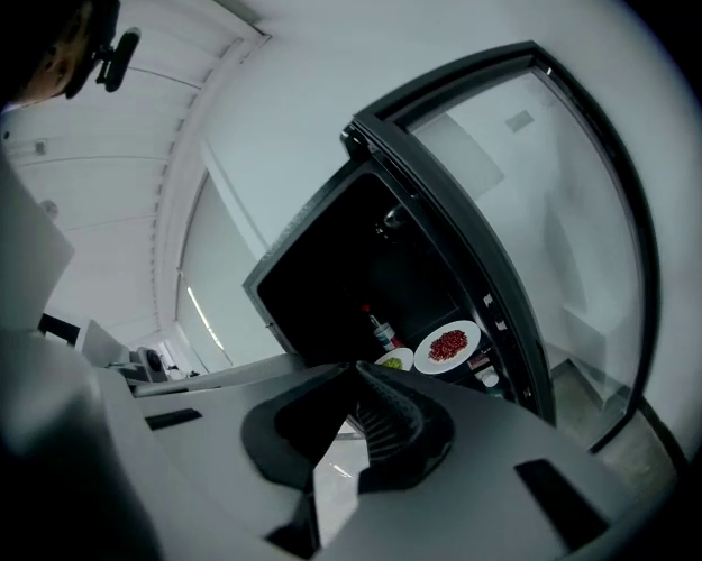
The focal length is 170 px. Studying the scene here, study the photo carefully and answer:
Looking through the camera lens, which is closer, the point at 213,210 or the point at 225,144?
the point at 225,144

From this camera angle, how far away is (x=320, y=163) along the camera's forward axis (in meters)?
0.576

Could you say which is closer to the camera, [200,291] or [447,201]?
[447,201]

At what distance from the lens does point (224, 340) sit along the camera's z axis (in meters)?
1.654

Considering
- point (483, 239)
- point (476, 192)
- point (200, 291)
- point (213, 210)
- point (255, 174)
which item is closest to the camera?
point (483, 239)

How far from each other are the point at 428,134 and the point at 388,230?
0.488 ft

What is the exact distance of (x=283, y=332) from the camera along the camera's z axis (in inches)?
12.89

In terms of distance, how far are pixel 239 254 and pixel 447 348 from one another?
1.315 m

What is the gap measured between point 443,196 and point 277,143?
0.859m

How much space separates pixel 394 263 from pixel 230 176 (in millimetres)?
1060

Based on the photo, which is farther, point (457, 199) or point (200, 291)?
point (200, 291)

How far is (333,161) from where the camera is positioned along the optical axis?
0.555m

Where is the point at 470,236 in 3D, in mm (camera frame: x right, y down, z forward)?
(105, -39, 129)

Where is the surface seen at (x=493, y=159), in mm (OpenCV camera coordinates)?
(170, -144, 140)

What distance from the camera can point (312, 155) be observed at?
579mm

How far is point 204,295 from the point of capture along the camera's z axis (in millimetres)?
1582

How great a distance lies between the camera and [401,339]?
552 mm

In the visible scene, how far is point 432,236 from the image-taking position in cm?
19.6

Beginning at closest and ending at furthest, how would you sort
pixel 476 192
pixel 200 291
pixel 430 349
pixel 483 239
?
1. pixel 483 239
2. pixel 476 192
3. pixel 430 349
4. pixel 200 291

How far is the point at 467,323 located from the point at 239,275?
4.553 ft

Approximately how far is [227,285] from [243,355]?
2.561 feet

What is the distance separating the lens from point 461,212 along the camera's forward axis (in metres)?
0.128

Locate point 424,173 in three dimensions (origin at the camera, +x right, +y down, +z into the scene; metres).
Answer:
(0.066, -0.097, 0.131)
